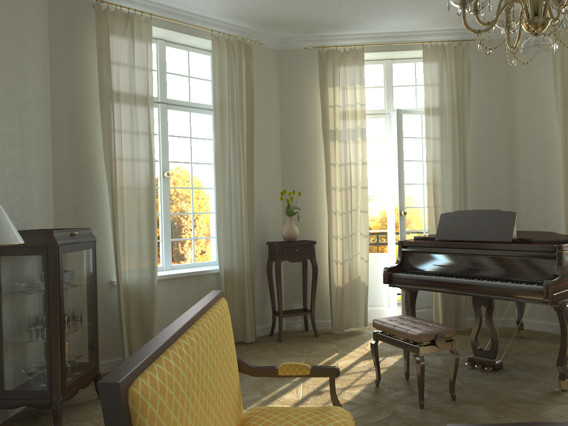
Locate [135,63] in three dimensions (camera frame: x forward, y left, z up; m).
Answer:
(4.71, 1.42, 1.43)

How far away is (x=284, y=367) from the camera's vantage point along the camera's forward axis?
7.86 ft

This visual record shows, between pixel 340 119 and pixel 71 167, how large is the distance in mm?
3048

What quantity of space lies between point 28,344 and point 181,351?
7.77 feet

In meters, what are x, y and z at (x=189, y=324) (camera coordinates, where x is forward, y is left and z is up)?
(1.75, 0.33, -0.40)

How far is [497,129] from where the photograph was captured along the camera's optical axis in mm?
5961

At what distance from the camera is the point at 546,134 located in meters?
5.65

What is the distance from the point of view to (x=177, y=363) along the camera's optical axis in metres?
1.45

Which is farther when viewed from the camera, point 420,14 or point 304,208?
point 304,208

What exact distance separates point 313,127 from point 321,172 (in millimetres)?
559

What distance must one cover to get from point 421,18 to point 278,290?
3458 millimetres

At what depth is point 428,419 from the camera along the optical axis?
3408 millimetres

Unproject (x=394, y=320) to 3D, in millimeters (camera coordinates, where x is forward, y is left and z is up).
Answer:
(4027, -901, -879)

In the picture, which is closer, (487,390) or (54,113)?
(487,390)

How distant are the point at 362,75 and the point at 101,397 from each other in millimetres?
5370

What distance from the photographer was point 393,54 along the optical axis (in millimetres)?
6158

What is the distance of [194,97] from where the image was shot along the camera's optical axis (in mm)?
5699

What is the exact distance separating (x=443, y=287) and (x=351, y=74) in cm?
287

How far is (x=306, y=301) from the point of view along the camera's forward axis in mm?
5957

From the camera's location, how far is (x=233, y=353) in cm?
224

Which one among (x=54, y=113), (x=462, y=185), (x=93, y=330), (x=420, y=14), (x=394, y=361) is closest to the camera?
(x=93, y=330)

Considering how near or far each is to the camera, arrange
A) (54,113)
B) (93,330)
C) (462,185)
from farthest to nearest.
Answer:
(462,185), (54,113), (93,330)
